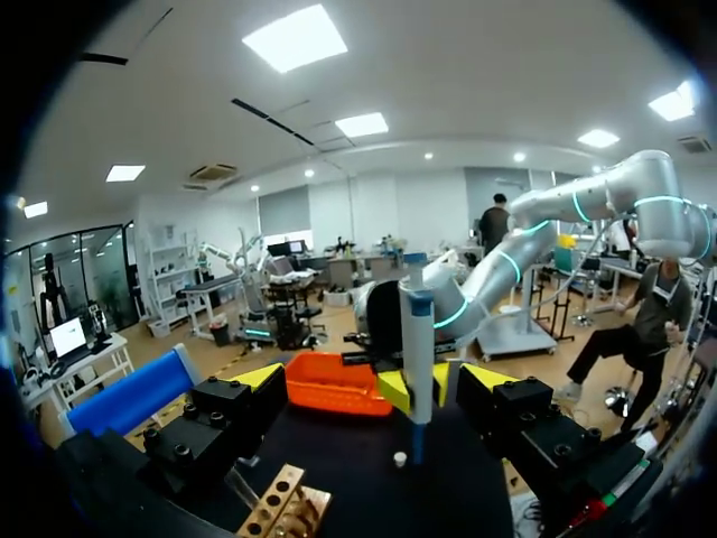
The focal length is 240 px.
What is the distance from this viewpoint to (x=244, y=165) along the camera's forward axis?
3.31 m

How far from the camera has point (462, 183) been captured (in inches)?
185.94

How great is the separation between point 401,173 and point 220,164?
3739mm

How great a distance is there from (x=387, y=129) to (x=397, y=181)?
7.310 feet

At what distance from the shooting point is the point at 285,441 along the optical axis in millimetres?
413

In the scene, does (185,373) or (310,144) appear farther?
(310,144)

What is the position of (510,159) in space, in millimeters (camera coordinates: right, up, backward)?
(2835, 2443, -3749)

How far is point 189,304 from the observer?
8.898 ft

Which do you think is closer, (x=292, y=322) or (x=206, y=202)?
(x=292, y=322)

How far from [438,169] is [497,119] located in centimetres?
250.0

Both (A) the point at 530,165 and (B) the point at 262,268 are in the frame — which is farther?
(A) the point at 530,165

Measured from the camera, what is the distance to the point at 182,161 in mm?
2283

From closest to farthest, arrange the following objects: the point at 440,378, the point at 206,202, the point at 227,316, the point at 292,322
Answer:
1. the point at 440,378
2. the point at 292,322
3. the point at 227,316
4. the point at 206,202

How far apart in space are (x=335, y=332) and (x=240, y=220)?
14.554 ft

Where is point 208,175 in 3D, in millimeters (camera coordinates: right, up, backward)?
(-2796, 1828, -3142)

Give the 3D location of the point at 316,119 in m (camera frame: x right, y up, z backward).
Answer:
(-0.637, 1.922, -2.316)

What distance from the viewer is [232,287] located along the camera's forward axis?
16.451 ft

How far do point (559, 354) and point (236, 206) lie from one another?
684.7 centimetres

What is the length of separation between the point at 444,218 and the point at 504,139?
7.594 ft

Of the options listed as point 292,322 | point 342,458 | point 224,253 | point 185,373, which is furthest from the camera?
point 292,322

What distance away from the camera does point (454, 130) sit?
2.88 metres

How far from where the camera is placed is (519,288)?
3.73m

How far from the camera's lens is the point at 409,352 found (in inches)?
6.98
